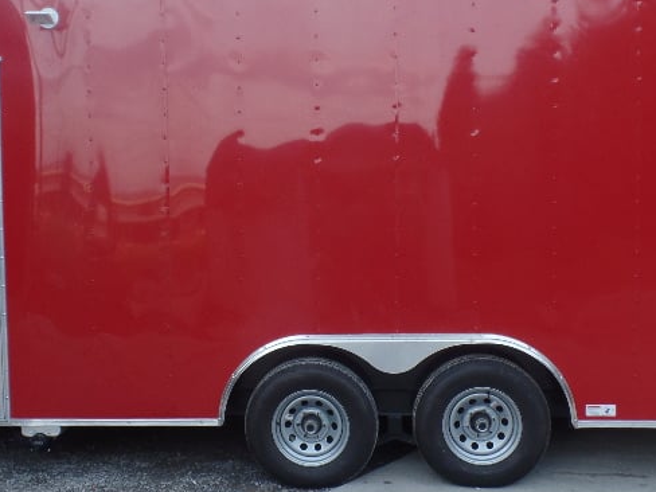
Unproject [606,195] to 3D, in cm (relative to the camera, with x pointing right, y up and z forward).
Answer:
(154, 28, 501)

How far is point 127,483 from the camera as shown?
17.6ft

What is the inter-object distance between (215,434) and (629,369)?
2931mm

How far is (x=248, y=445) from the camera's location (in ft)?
18.0

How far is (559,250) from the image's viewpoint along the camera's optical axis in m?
5.03

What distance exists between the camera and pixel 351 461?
207 inches

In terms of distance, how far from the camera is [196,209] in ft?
16.8

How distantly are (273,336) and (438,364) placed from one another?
976 mm

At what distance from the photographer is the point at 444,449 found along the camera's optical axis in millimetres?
5199

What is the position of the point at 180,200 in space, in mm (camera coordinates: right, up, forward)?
(-844, 258, 5108)

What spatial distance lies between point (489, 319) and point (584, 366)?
1.91 feet

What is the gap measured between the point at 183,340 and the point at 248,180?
995 millimetres

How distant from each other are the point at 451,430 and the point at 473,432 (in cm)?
15

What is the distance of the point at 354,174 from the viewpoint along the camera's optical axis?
506 cm

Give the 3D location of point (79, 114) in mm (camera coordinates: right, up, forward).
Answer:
(-1422, 751, 5093)

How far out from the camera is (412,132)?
5.04m

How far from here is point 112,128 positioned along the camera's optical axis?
5.10 m

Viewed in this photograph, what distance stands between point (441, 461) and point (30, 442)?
9.40 feet
